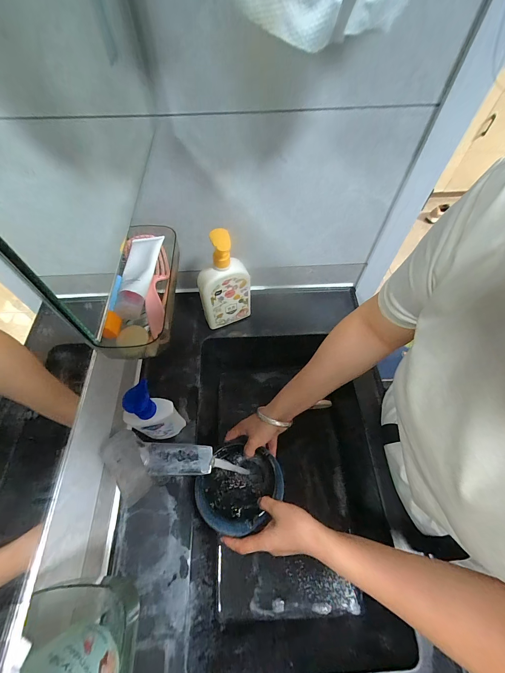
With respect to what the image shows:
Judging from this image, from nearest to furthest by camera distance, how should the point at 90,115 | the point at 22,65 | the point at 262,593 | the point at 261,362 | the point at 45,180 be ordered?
the point at 22,65 < the point at 90,115 < the point at 45,180 < the point at 262,593 < the point at 261,362

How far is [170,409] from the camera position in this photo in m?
0.442

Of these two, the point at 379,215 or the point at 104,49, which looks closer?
the point at 104,49

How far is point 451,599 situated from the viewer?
10.82 inches

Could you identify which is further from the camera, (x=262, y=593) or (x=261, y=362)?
(x=261, y=362)

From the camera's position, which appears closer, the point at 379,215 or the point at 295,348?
the point at 379,215

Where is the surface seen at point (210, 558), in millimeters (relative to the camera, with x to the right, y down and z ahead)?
(-73, 389, 495)

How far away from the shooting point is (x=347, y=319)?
439mm

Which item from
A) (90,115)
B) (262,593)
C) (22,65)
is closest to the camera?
(22,65)

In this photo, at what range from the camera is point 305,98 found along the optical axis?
37.7cm

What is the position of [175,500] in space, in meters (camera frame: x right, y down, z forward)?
(-0.128, 0.273, 0.470)

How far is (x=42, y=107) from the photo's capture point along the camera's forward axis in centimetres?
36.7

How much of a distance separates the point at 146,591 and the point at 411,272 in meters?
0.558

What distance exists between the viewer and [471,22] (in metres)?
0.332

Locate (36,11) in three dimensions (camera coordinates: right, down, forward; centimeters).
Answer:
(-23.0, -34.7, 30.1)

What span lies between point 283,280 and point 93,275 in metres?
0.435

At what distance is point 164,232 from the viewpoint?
52.2 cm

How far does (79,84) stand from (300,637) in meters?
0.851

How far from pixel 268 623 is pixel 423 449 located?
0.439 metres

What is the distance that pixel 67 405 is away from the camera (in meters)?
0.451

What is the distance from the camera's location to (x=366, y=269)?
0.660 m

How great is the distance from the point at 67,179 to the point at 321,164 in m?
0.414

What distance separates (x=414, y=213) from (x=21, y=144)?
2.169 ft
